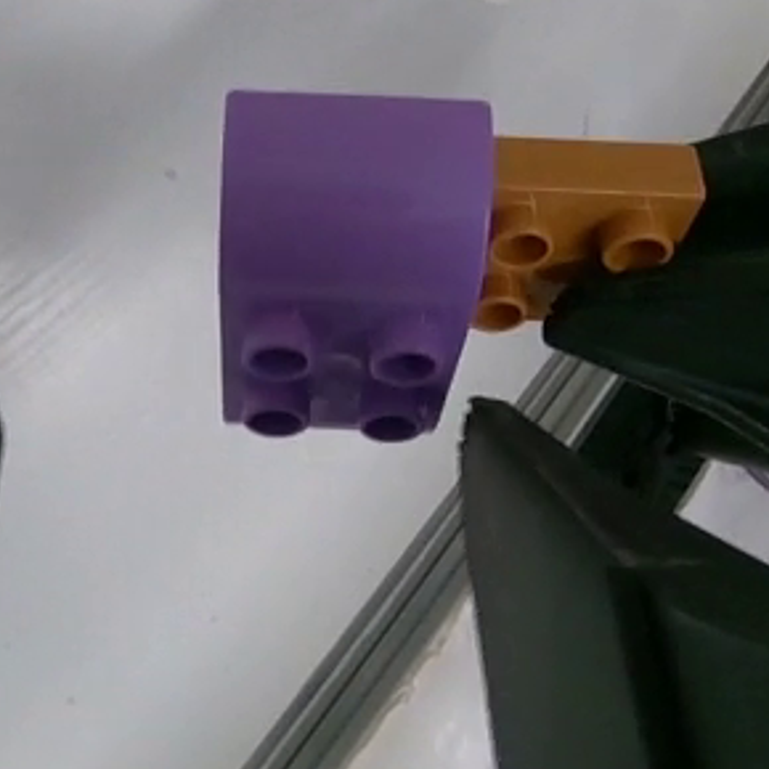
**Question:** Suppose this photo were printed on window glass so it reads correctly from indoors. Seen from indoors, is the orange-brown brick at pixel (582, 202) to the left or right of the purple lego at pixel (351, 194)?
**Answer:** right

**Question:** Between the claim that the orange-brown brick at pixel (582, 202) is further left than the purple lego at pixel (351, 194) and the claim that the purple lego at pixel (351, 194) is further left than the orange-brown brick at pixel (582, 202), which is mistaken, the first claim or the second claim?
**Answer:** the first claim

